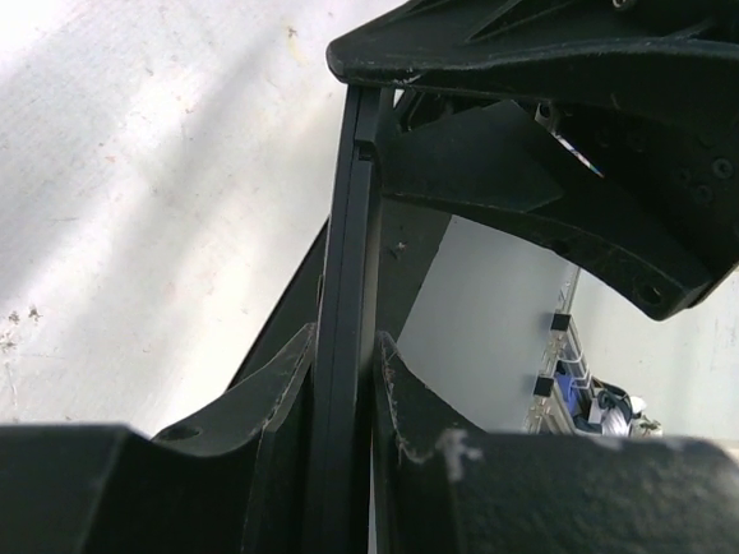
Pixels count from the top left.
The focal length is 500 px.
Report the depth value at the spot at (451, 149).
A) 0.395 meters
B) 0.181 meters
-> B
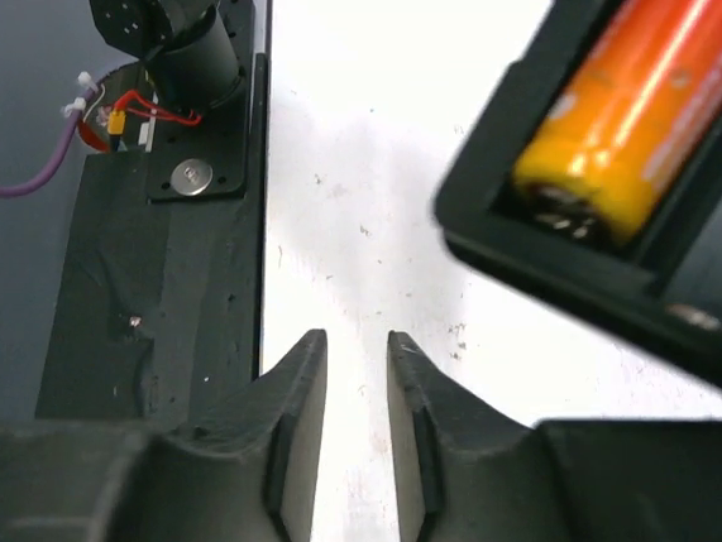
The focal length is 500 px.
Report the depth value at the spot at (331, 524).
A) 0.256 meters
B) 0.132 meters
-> A
